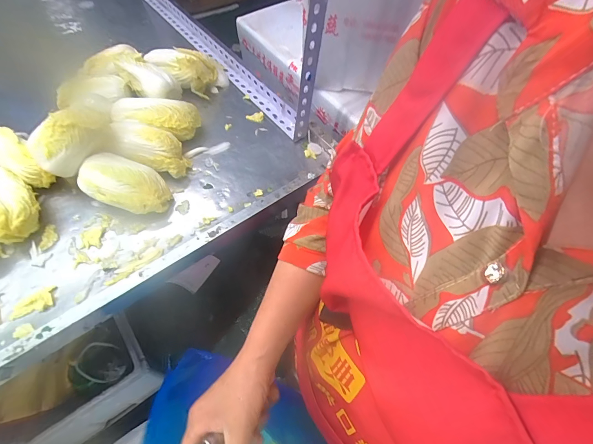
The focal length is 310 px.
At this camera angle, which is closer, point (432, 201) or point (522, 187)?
point (522, 187)

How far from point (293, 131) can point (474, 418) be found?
570mm

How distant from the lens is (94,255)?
0.490 meters

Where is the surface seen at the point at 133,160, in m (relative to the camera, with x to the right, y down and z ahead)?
(-0.277, -0.104, 0.534)

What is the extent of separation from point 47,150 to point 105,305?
0.824ft

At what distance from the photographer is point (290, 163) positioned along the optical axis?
1.994ft

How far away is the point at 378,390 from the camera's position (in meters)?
0.221

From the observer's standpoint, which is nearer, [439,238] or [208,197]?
[439,238]

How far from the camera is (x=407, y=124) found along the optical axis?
0.670 ft

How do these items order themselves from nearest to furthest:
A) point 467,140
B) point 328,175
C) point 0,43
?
point 467,140 → point 328,175 → point 0,43

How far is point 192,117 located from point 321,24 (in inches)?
11.29

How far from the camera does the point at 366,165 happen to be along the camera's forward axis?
23.7 centimetres

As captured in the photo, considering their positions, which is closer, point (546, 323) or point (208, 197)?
point (546, 323)

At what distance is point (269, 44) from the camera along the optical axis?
83.0cm

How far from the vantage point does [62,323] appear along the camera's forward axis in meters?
0.413

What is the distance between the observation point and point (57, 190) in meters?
0.554

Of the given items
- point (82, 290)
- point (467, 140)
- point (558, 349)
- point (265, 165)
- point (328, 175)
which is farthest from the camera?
point (265, 165)

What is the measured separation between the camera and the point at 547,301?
148mm

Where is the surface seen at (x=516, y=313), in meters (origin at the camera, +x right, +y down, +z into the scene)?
(0.109, 0.045, 0.156)

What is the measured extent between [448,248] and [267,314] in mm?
204

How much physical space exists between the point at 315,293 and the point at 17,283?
0.446 metres

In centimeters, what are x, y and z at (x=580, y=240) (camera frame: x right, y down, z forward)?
(12.8, 0.8, 14.2)

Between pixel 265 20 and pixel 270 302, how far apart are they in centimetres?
86.3
